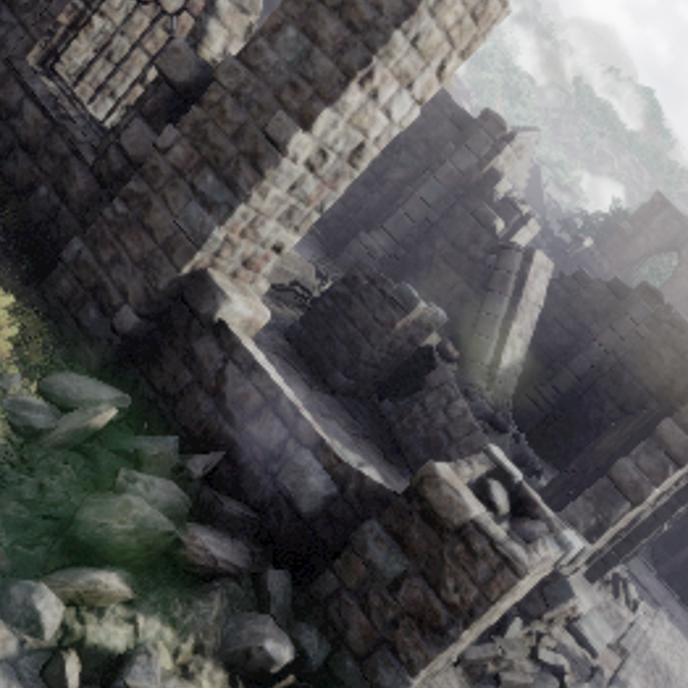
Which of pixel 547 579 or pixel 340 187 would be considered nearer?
pixel 340 187

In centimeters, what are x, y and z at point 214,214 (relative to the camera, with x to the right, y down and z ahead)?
(-132, -134, 899)

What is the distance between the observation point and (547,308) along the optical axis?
88.8 feet

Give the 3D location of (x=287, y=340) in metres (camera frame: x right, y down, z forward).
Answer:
(-0.89, -0.04, 14.16)

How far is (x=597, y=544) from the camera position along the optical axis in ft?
47.4

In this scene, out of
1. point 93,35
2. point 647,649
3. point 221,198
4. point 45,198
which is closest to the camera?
point 221,198

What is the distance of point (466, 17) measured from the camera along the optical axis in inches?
350

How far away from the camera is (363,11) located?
338 inches

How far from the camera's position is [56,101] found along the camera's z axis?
35.2 ft

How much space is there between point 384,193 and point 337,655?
1853 cm

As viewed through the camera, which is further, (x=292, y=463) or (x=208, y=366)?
(x=208, y=366)

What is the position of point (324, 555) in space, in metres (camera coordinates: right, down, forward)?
(-0.17, 2.09, 8.17)

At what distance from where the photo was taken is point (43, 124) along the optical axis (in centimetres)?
1067

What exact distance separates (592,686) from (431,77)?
10.4m

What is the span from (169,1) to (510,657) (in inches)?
438

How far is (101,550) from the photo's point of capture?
6742 mm

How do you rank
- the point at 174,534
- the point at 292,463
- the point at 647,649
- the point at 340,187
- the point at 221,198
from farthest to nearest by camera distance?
the point at 647,649 → the point at 340,187 → the point at 221,198 → the point at 292,463 → the point at 174,534

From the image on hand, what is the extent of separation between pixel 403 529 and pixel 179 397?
303 cm

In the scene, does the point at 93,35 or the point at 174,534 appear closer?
the point at 174,534

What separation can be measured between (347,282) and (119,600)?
814 centimetres

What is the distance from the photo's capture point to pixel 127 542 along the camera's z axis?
678 centimetres

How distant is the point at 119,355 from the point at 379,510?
11.5 feet

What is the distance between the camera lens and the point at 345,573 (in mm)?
7735
